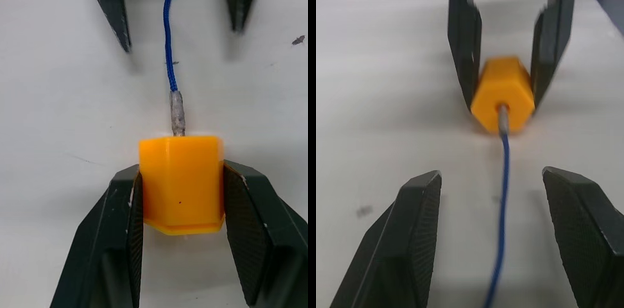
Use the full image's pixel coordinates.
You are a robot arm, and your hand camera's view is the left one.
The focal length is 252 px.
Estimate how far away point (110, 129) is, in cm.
10.9
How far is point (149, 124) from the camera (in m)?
0.108
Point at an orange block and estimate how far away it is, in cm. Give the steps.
Location: (180, 183)
Edge pixels: (181, 137), (181, 235)
Span in pixels = 235 - 137 = 98 px
Physical span ≈ 3.2 cm
Depth = focal length · physical span / span in pixels = 252 · 3.2 / 98 = 8.2 cm
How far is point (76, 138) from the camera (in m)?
0.108
